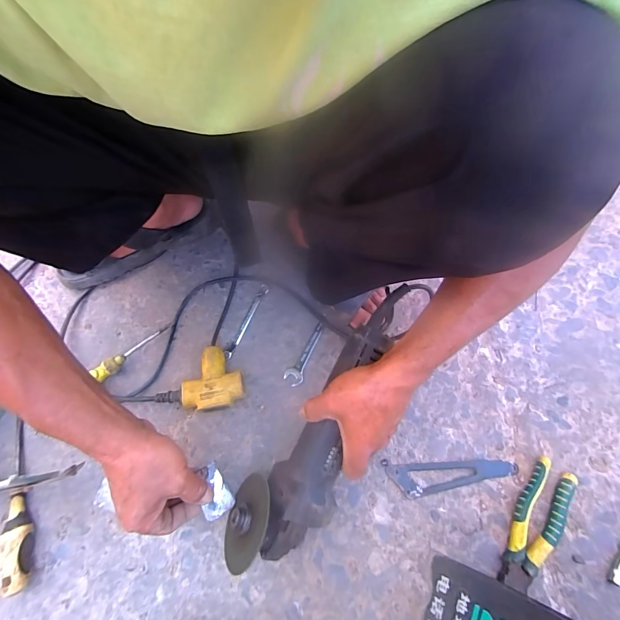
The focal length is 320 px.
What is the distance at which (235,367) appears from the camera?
50.4 centimetres

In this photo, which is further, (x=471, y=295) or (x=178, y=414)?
(x=178, y=414)

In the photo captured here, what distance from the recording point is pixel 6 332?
26.4 cm

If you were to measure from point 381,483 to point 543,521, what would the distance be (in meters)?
0.208

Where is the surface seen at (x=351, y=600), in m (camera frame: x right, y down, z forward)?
(0.049, 0.344, 0.401)

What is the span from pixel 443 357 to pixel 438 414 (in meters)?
0.207

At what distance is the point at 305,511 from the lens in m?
0.351

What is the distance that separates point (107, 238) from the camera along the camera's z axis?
465 millimetres

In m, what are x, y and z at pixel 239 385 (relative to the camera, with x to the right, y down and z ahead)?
(-0.098, 0.105, 0.459)

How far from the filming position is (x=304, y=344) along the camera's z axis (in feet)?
1.686

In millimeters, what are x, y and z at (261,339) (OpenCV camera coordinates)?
(-77, 46, 521)

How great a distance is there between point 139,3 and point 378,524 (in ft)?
1.757

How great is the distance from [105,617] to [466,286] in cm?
55.4

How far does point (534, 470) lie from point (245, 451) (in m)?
0.393

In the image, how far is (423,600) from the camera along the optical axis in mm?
400

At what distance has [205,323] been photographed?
1.750ft

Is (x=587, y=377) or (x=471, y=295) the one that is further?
(x=587, y=377)

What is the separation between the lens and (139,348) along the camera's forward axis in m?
0.511

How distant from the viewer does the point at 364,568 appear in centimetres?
41.3

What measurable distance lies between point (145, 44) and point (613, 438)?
68.2 cm

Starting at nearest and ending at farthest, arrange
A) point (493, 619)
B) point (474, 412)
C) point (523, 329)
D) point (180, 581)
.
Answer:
point (493, 619) < point (180, 581) < point (474, 412) < point (523, 329)

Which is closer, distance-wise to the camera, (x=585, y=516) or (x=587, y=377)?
(x=585, y=516)

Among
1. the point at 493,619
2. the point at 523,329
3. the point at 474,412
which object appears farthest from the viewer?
the point at 523,329
